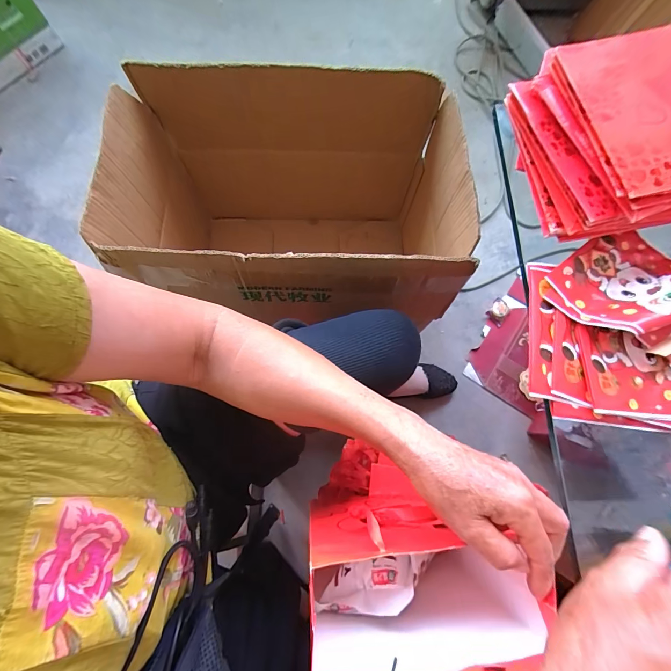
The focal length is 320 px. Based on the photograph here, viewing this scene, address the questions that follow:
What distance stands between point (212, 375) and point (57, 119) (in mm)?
1292

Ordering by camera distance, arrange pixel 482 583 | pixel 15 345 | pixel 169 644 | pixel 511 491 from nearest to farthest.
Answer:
1. pixel 15 345
2. pixel 511 491
3. pixel 169 644
4. pixel 482 583

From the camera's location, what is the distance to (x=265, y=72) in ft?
1.73

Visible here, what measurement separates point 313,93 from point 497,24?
3.398 ft

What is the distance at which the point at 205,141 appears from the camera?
683 mm

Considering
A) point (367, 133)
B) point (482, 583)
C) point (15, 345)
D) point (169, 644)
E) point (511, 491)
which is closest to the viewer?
point (15, 345)

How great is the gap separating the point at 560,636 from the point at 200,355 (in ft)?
1.04

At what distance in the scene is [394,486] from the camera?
488mm

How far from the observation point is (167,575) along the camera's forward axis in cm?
29.6

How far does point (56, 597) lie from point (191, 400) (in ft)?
0.69

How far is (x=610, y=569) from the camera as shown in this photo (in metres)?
0.19

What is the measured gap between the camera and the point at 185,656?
298 millimetres

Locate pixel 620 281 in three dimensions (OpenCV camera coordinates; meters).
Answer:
(0.320, -0.061, 0.358)

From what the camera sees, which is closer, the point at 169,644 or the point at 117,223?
the point at 169,644

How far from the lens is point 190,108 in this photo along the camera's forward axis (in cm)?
61.2

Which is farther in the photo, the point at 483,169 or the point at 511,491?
the point at 483,169

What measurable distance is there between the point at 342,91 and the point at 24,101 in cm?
117.7

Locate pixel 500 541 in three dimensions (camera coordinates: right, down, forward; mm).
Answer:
(120, 151, 233)

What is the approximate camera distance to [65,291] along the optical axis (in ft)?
0.66

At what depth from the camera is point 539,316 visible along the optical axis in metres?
0.35

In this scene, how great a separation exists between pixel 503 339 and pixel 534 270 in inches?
20.38

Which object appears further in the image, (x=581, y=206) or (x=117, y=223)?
(x=117, y=223)

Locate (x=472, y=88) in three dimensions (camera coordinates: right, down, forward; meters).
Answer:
(0.477, -0.859, 1.107)
